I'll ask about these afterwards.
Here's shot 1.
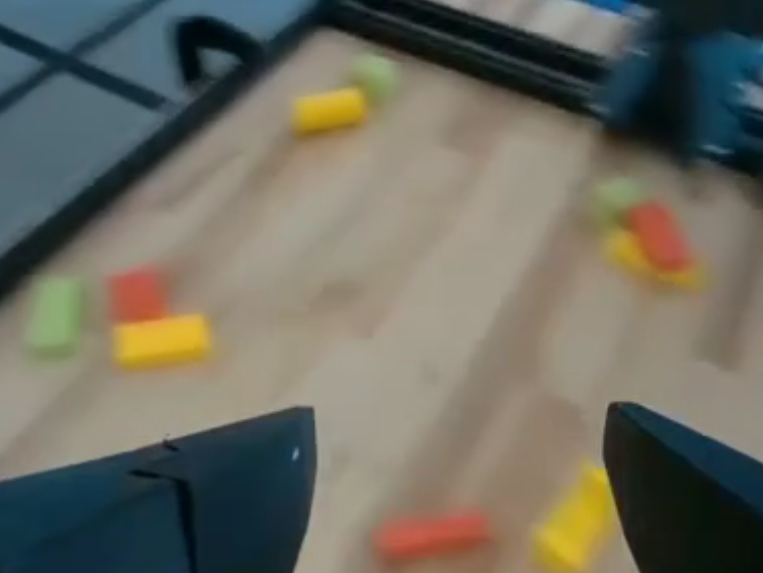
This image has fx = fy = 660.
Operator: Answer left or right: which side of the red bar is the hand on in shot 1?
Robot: Left
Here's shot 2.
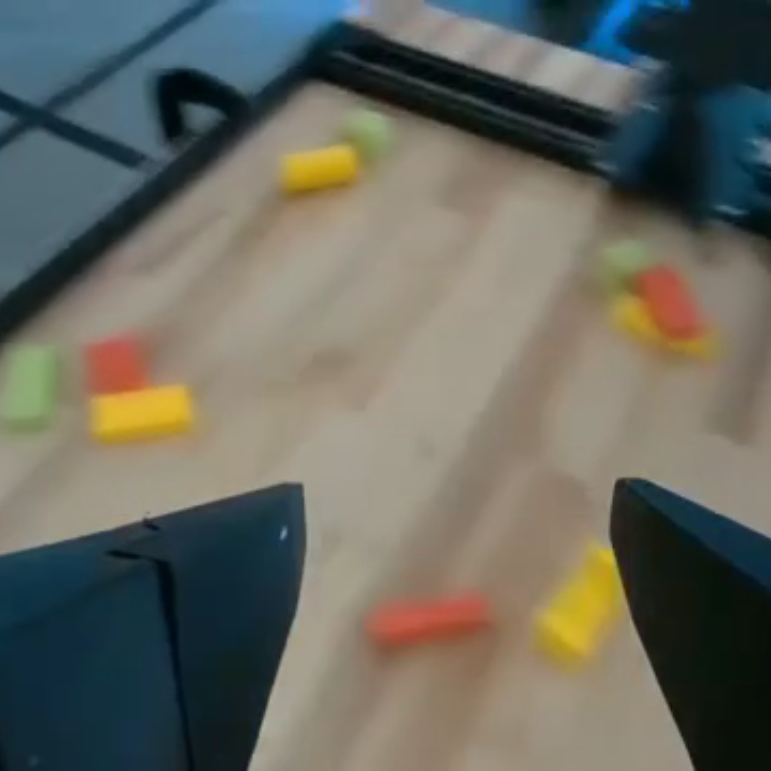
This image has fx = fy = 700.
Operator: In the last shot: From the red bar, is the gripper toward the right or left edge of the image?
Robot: Left
